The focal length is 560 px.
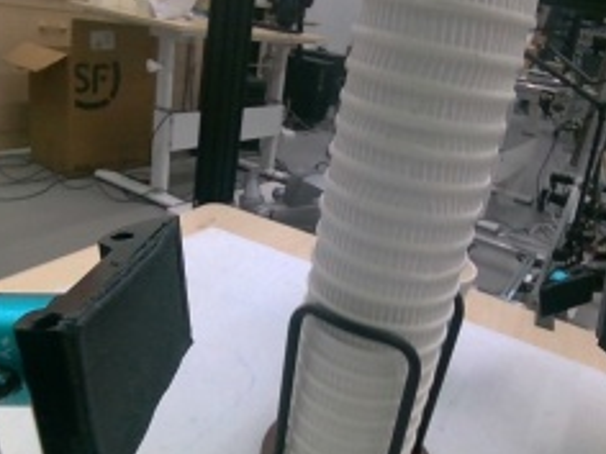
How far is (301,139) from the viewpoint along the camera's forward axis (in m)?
3.768

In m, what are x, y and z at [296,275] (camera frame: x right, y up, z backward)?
(-0.006, -0.051, -0.585)

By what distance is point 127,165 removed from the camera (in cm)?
265.3

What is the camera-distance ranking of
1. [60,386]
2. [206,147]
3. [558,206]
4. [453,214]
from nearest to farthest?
[60,386], [453,214], [206,147], [558,206]

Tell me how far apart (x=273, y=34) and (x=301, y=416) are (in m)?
2.339

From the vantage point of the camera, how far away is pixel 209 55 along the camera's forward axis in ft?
4.654

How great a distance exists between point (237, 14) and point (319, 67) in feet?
8.424

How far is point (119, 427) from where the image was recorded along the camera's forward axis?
78 millimetres

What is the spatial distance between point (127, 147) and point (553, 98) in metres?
1.871

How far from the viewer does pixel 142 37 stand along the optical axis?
8.162ft

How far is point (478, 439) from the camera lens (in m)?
0.384

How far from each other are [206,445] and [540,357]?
32.1cm

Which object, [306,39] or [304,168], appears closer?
[306,39]

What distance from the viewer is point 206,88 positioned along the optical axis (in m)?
1.449

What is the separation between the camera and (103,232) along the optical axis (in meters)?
2.025

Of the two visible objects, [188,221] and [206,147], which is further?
[206,147]

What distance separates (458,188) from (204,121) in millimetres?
1299

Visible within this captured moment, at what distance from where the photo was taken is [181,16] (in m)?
2.192

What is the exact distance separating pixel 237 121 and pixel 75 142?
124.3 cm

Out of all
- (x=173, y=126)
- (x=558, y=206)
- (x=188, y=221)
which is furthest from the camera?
(x=558, y=206)

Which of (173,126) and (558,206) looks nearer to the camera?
(173,126)

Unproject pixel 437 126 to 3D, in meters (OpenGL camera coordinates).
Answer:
(0.055, 0.041, -0.225)

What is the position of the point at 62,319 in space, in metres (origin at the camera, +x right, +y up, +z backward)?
(-0.029, -0.011, -0.070)
